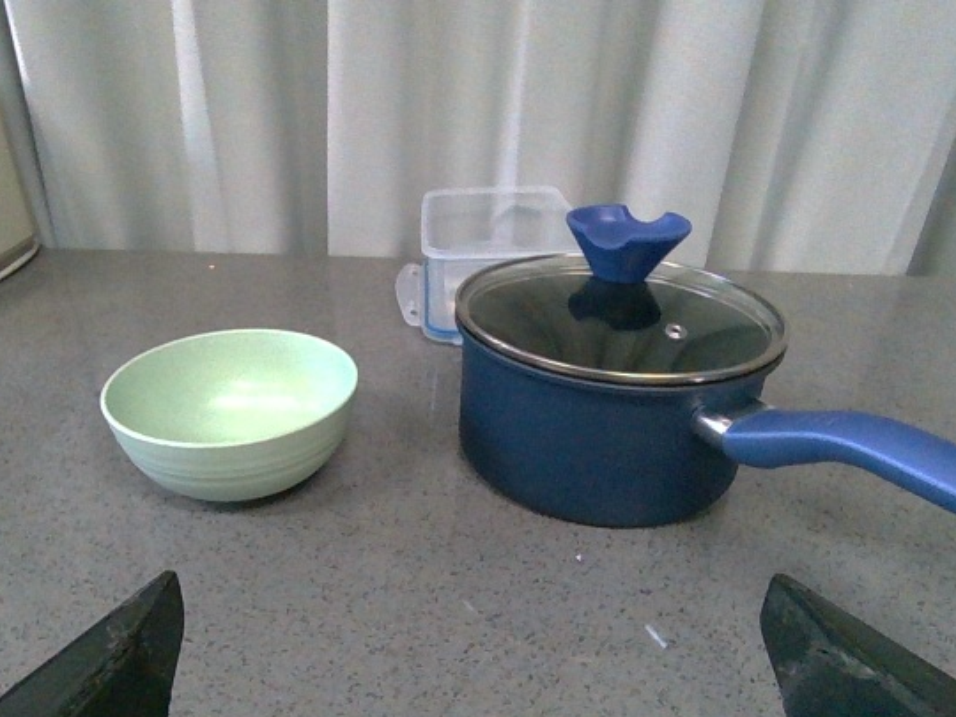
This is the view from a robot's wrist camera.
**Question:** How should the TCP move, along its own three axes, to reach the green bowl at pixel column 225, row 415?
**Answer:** Left 0.114 meters, down 0.134 meters, forward 0.297 meters.

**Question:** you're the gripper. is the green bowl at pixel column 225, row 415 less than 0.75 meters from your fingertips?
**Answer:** Yep.

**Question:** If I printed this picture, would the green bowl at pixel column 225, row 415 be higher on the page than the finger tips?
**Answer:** Yep.

